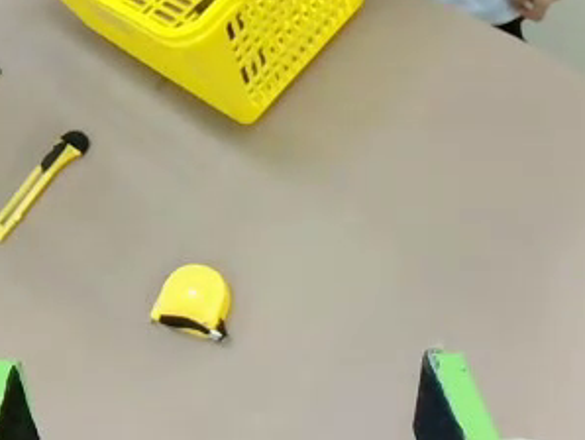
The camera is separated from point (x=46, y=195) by 71 cm.
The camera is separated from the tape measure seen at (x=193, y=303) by 59 cm.
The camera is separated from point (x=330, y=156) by 65 cm.
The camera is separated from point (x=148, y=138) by 71 cm.
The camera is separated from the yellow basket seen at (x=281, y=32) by 60 cm.
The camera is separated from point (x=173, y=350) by 60 cm.
